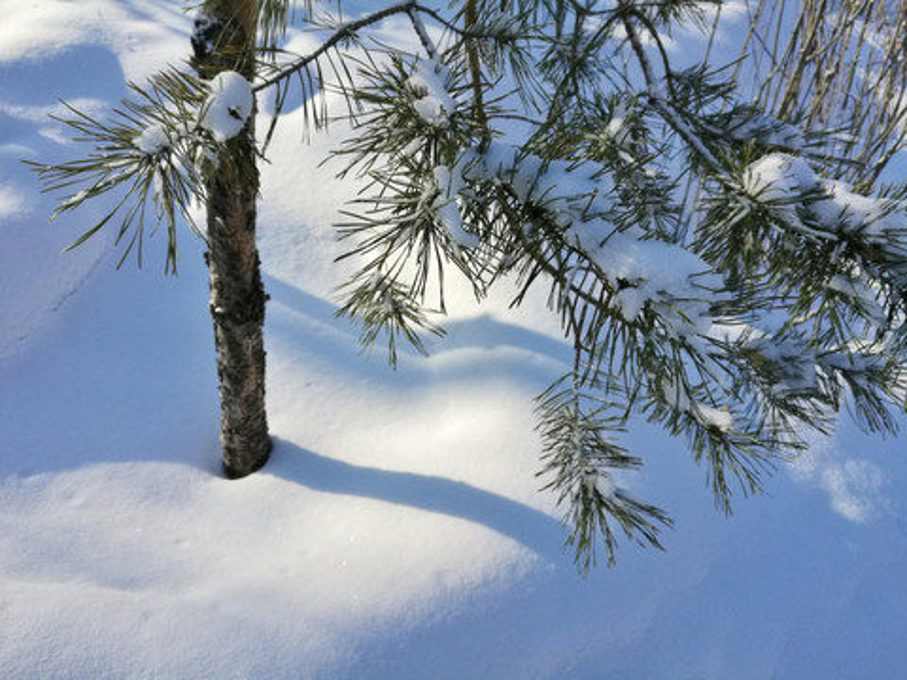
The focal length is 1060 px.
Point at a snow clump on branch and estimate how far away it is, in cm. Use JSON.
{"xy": [227, 106], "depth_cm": 114.9}
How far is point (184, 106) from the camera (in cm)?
117.2
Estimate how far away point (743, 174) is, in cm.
115.8
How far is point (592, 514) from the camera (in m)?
1.39
